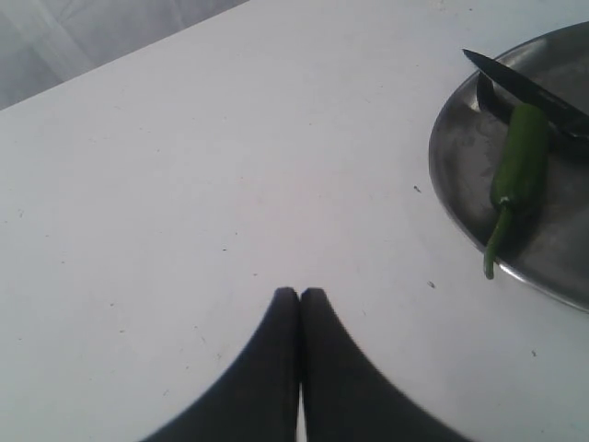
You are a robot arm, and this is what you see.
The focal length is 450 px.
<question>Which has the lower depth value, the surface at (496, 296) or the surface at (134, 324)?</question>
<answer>the surface at (496, 296)</answer>
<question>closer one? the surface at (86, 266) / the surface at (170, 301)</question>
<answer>the surface at (170, 301)</answer>
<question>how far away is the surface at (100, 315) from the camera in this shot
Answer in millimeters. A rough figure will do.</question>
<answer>302 mm</answer>
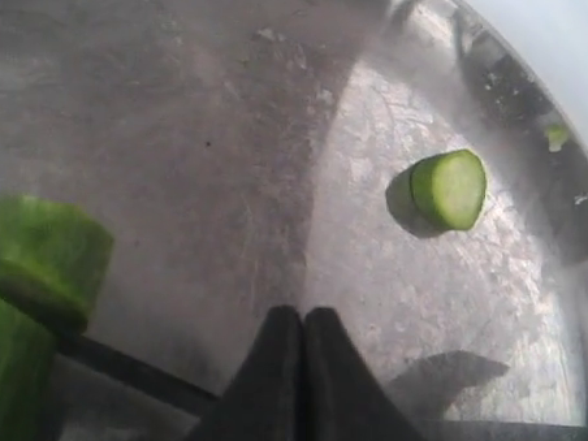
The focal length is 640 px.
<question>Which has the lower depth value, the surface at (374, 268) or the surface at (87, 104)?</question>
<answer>the surface at (87, 104)</answer>
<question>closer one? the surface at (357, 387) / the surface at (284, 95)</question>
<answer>the surface at (357, 387)</answer>
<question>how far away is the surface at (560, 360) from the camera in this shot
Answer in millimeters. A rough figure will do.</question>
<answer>204 mm</answer>
